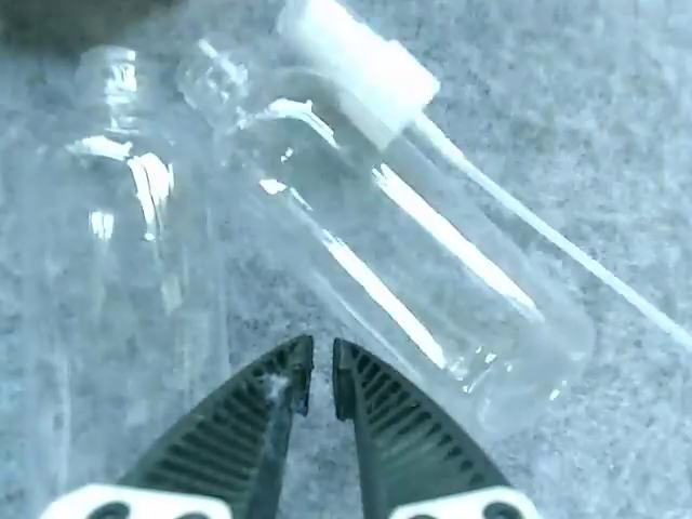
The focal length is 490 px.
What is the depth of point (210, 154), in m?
0.14
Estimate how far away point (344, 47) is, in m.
0.14
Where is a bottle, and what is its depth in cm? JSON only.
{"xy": [125, 346], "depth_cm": 12.8}
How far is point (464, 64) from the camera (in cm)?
14.7
